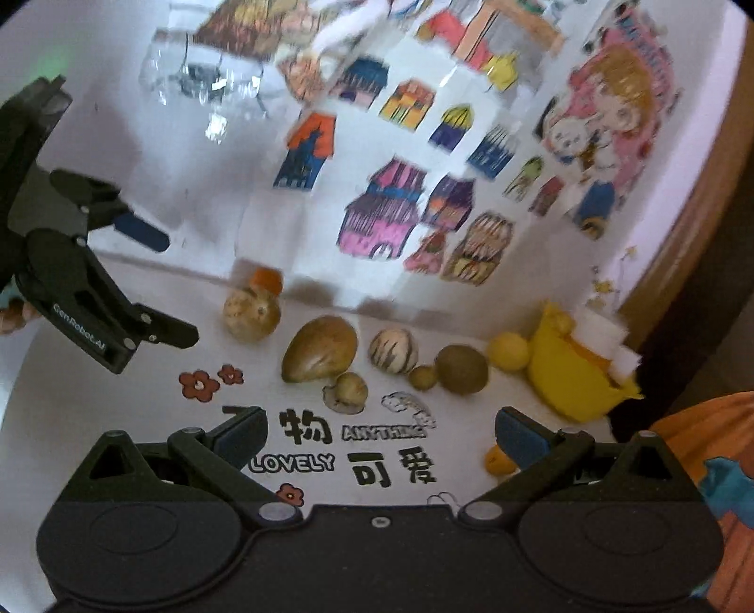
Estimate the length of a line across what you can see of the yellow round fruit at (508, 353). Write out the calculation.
True size: about 5.8 cm
Edges: (508, 332), (508, 372)
Apparent size = 372 - 332 = 40 px
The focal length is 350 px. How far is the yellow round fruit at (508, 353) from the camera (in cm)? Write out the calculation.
Distance = focal length * true size / apparent size = 350 * 5.8 / 40 = 50.8 cm
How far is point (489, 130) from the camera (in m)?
0.321
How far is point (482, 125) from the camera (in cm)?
31.6
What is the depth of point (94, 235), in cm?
26.1
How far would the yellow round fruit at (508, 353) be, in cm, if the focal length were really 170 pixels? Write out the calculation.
Distance = focal length * true size / apparent size = 170 * 5.8 / 40 = 24.6 cm
